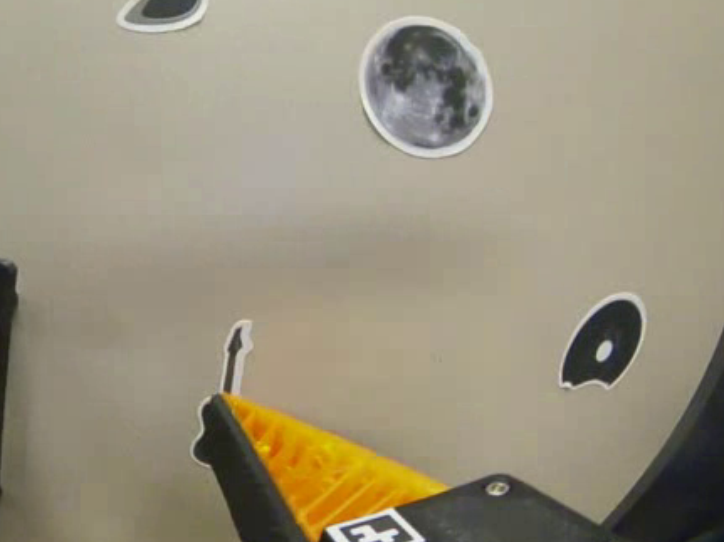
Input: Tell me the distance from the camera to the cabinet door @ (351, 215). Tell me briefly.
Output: 6.2 inches.
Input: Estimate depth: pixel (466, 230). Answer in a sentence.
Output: The camera is 6.6 inches from pixel (466, 230).
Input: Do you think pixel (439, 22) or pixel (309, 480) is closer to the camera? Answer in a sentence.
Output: Pixel (309, 480) is closer.
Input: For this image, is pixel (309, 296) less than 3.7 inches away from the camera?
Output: No.
